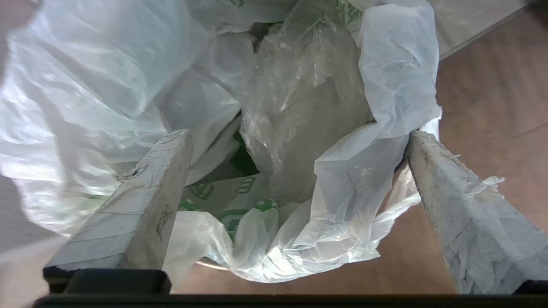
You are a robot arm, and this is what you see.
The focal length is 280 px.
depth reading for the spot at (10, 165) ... 0.134m
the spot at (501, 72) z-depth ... 0.333m
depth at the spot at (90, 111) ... 0.142m
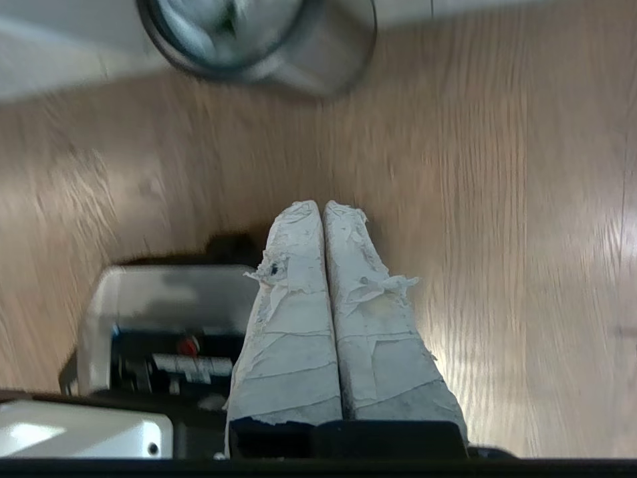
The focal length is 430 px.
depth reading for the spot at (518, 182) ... 0.703m
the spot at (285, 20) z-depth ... 0.458m
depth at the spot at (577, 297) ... 0.721m
